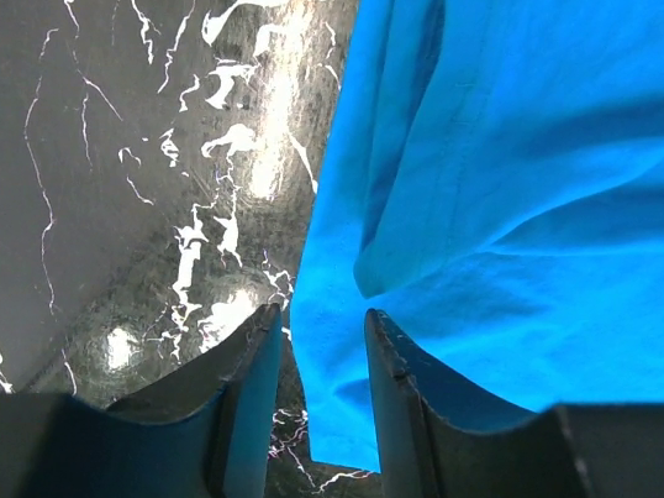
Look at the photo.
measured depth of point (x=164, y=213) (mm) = 183
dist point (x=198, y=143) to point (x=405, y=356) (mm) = 106
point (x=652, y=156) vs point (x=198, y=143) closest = point (x=652, y=156)
